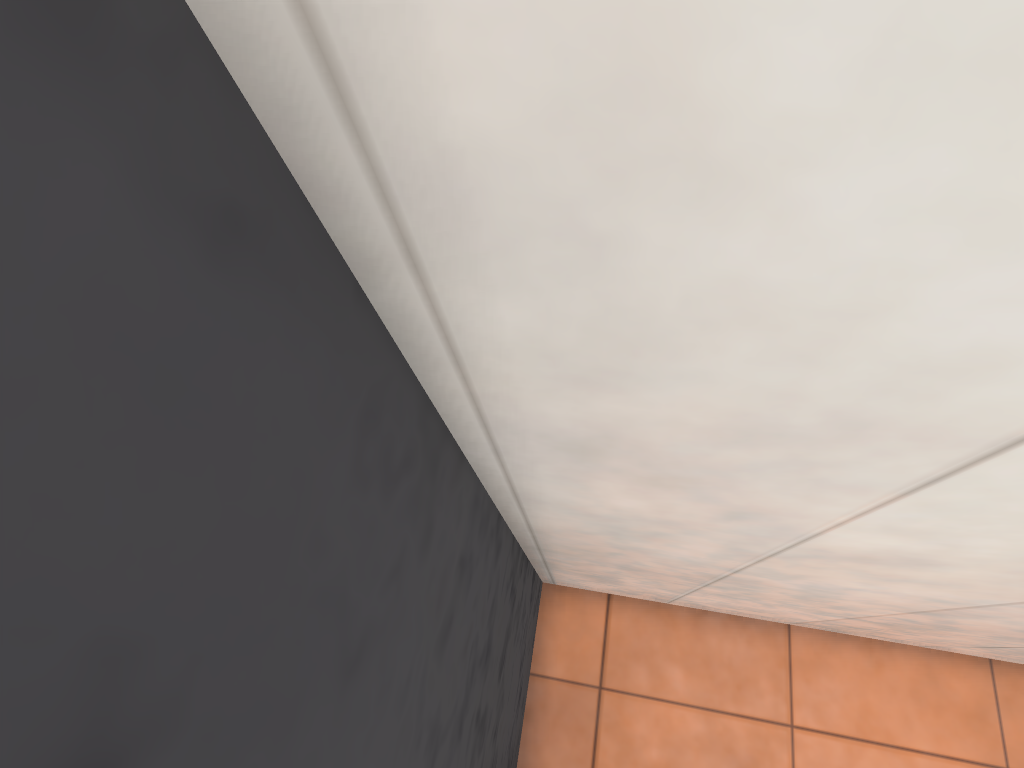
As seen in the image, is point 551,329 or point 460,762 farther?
point 460,762

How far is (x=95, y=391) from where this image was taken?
0.087 metres

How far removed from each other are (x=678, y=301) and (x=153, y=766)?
0.156 meters

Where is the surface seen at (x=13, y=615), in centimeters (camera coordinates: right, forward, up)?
(-7.0, 7.8, -3.3)

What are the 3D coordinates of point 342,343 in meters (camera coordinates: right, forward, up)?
(-0.050, 0.164, 0.012)

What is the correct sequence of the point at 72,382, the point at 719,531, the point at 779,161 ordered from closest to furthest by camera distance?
the point at 72,382
the point at 779,161
the point at 719,531

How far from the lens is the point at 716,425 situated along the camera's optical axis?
8.78 inches

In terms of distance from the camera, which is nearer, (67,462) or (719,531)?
(67,462)

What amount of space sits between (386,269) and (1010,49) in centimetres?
13.6

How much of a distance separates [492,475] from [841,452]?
7.89 inches

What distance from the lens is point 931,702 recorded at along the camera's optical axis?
866mm

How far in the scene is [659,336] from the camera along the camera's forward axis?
0.169m

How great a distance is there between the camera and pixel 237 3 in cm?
9.4

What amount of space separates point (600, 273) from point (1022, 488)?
217mm

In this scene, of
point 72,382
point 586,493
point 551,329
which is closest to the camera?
point 72,382

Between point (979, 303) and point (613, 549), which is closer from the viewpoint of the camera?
point (979, 303)

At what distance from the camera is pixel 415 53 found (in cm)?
9.7

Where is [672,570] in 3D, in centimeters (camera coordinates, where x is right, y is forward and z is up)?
(17.5, 60.2, -20.3)

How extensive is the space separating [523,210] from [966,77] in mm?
80

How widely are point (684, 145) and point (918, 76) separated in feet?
0.118

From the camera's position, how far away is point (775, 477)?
26.8cm

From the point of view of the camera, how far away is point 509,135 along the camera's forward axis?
0.360 feet

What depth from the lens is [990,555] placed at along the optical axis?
0.329 m
